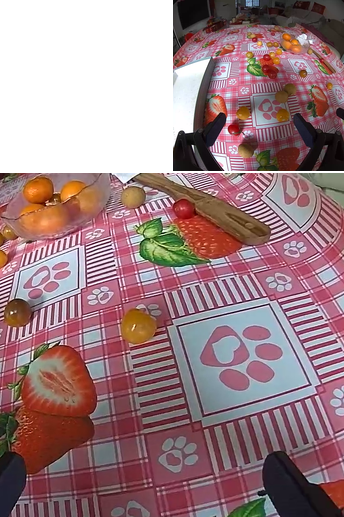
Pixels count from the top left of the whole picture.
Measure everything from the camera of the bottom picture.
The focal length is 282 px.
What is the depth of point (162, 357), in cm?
16.7
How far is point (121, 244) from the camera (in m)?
0.23
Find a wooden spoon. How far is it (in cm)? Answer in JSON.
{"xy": [195, 202], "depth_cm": 23.1}
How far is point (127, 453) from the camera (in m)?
0.14
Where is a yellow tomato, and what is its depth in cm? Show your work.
Position in the image: (137, 325)
Edge pixels: (124, 314), (150, 339)
Size in pixels = sqrt((150 - 124)^2 + (339 - 314)^2) = 36 px
Physical size: about 2.2 cm
Depth = focal length * physical size / size in pixels = 282 * 2.2 / 36 = 17.2 cm
